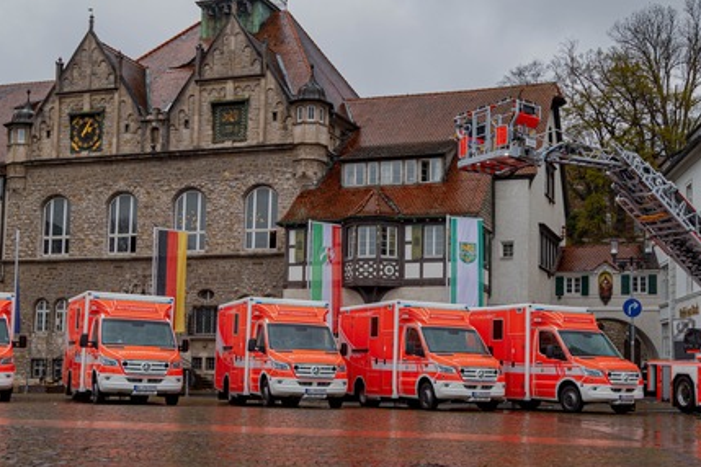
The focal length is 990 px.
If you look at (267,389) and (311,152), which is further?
(311,152)

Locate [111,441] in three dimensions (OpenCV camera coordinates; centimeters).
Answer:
(-330, 290, 1397)

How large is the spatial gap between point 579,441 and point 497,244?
96.8ft

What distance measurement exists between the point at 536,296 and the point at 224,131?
655 inches

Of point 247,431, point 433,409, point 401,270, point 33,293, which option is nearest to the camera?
point 247,431

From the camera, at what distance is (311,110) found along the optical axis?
150ft

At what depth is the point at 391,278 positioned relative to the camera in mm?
41359

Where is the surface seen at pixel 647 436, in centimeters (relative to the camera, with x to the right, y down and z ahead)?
(499, 342, 1621)

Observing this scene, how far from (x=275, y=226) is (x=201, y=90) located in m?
7.98

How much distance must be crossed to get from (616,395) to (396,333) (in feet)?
19.3

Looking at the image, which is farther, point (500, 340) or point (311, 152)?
point (311, 152)

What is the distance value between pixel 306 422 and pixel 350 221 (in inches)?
936

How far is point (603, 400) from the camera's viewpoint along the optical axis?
23.8 metres

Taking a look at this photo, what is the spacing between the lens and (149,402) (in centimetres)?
2985

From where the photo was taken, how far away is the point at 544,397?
25114 mm

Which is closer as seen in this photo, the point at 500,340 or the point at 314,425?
the point at 314,425

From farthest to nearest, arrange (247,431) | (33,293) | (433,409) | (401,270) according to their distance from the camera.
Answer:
(33,293) → (401,270) → (433,409) → (247,431)

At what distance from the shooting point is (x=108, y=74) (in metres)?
51.2

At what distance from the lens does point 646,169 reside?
77.5 feet

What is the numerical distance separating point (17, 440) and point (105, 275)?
35.6 meters

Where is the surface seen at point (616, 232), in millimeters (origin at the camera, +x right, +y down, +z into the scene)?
(14217, -61, 52126)

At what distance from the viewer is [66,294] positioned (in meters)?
49.6

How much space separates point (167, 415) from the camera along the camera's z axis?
20725mm
